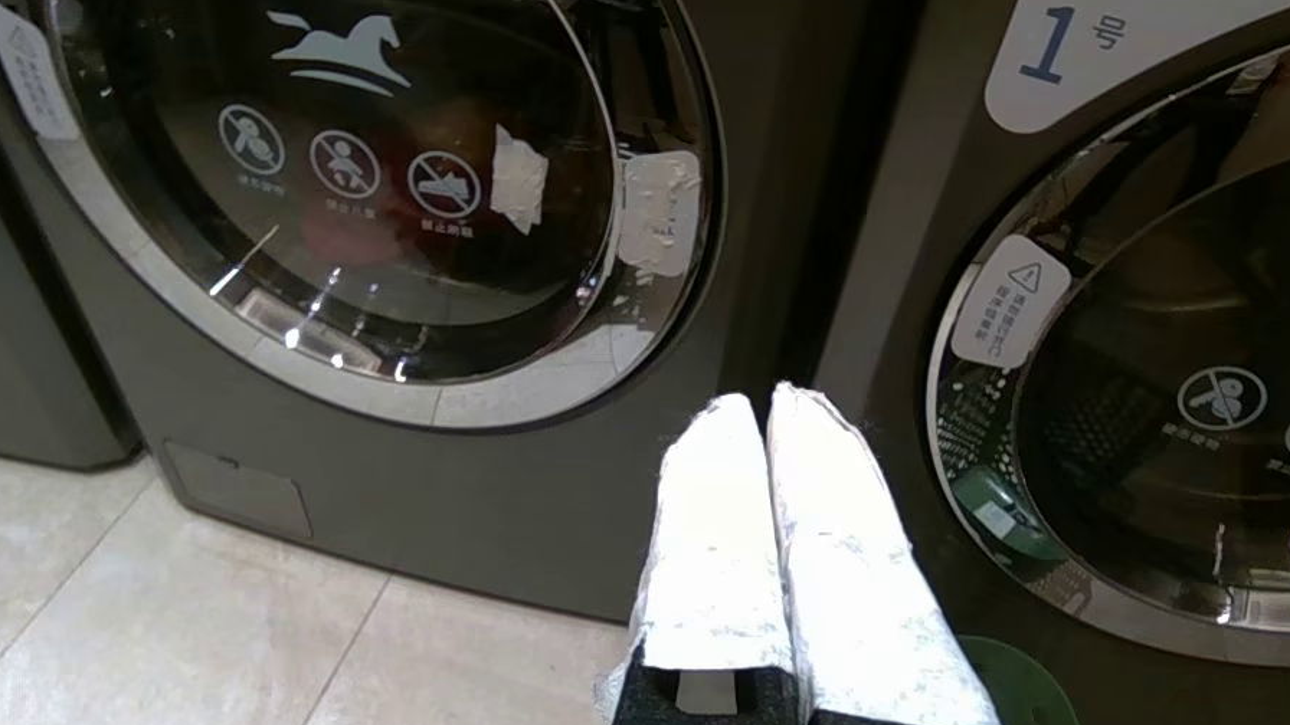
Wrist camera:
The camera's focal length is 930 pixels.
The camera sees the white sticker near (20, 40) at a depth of sixty-five centimetres.
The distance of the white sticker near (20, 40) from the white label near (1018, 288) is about seventy-one centimetres.
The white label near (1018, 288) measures six centimetres across.
